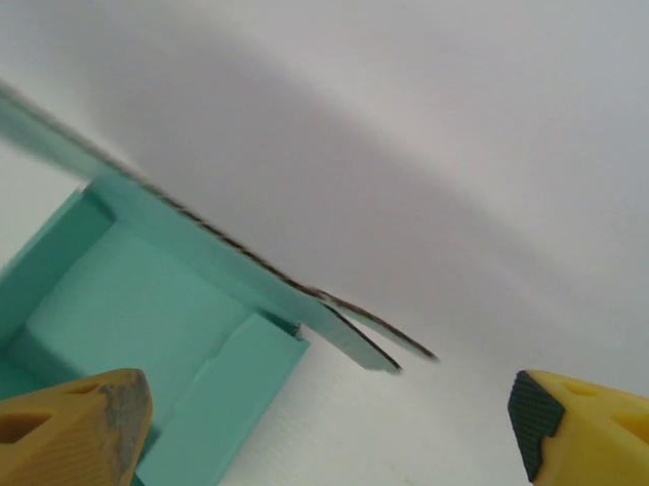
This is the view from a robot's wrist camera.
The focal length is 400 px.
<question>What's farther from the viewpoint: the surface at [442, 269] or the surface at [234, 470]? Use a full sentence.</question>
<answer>Comparing the surface at [442, 269] with the surface at [234, 470], the object at greater depth is the surface at [442, 269].</answer>
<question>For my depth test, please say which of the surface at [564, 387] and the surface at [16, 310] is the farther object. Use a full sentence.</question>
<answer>Of the surface at [564, 387] and the surface at [16, 310], the one with the larger depth is the surface at [16, 310].</answer>
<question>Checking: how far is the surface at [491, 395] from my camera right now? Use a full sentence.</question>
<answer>The distance from the camera to the surface at [491, 395] is 242 mm.</answer>
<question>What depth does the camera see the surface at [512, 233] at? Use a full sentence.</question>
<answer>Measured from the camera, the surface at [512, 233] is 270 mm away.</answer>
